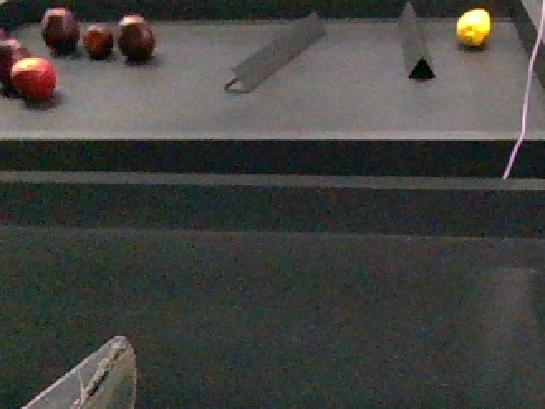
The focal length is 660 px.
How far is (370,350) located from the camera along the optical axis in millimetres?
653

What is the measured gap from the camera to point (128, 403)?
3.94 inches

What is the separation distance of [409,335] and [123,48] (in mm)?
961

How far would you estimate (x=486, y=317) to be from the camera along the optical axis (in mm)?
676

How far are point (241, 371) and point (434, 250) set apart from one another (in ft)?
0.922

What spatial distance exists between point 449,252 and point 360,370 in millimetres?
216

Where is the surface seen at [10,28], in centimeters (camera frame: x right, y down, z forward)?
(-60.4, -40.9, 162.0)

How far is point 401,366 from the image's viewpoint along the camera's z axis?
0.631 metres

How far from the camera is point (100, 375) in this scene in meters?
0.089

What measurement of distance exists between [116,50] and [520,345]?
3.610ft

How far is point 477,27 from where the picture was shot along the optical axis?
1298mm

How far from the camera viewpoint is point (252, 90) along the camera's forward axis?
1222 mm

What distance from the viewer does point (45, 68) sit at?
1.256m

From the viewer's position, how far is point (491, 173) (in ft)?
2.824

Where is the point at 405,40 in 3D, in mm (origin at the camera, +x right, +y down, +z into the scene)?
(276, -341, 1354)

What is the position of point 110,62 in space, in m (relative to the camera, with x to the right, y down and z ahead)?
(-0.329, -0.292, 1.408)
